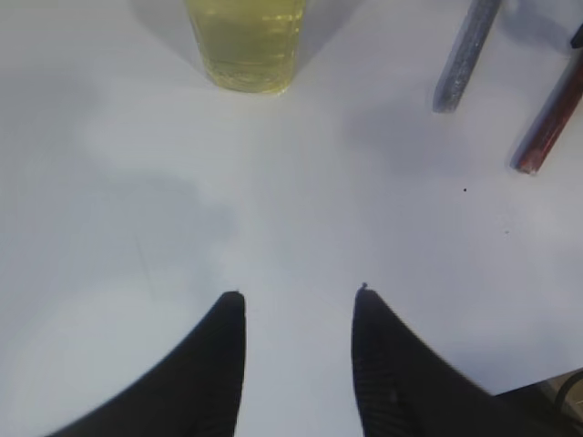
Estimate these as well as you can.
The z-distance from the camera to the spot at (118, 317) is 29.3 cm.
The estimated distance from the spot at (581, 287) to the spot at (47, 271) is 36.2 cm.
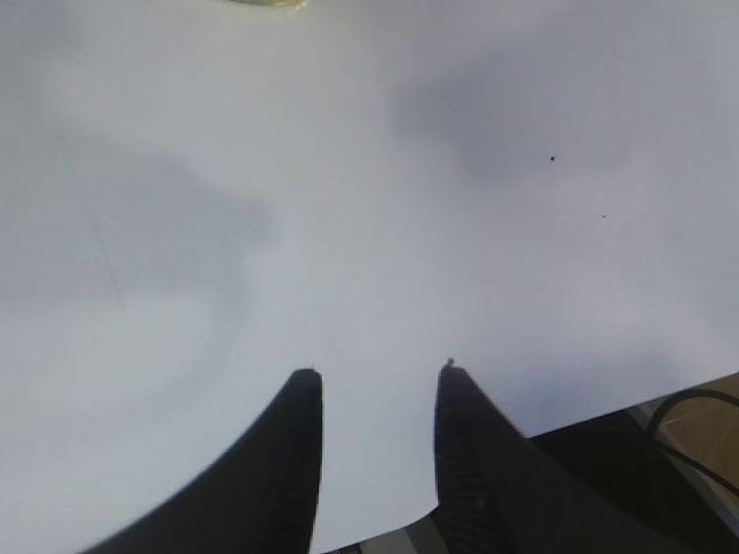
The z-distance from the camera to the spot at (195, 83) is 26.7 cm.
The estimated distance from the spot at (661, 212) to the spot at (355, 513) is 22.5 cm.
